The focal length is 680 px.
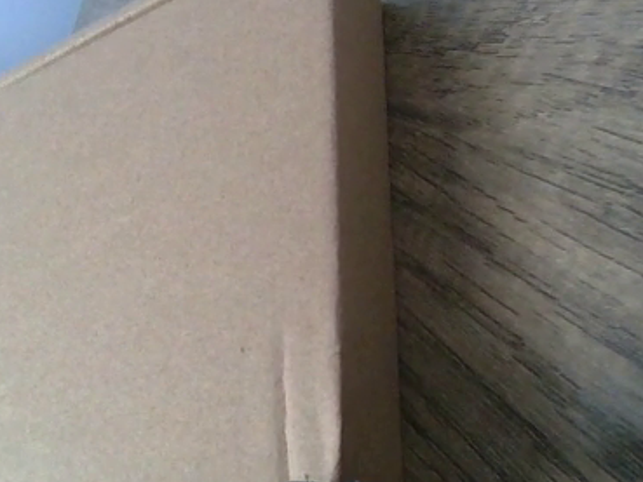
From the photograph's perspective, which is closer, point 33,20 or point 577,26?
point 577,26

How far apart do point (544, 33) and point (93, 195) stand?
10.7cm

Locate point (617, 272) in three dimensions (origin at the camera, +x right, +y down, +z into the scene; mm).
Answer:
(41, 4, 94)

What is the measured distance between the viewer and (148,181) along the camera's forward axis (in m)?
0.153

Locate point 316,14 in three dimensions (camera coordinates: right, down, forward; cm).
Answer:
(-0.1, -4.5, 13.8)

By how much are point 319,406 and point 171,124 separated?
8.1 centimetres

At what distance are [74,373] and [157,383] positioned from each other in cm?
2.8

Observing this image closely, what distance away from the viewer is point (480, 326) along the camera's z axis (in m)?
0.113

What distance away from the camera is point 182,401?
0.123m

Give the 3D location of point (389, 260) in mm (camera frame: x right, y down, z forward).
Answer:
(13, 4, 135)

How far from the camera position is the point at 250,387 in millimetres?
114

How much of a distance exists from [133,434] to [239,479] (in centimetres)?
3.0

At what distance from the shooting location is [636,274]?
0.299ft

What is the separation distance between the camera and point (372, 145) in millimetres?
140

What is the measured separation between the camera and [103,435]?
0.133 meters

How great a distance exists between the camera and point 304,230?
4.71 inches

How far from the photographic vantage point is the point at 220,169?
0.139 meters

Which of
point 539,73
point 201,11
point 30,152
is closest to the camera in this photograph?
point 539,73

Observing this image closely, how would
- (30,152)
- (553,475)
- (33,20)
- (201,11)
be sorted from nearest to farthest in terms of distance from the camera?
(553,475)
(201,11)
(30,152)
(33,20)

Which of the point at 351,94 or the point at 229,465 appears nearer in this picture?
the point at 229,465

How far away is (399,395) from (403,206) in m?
0.039

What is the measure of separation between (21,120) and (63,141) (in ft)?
0.099

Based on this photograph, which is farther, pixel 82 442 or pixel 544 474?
pixel 82 442
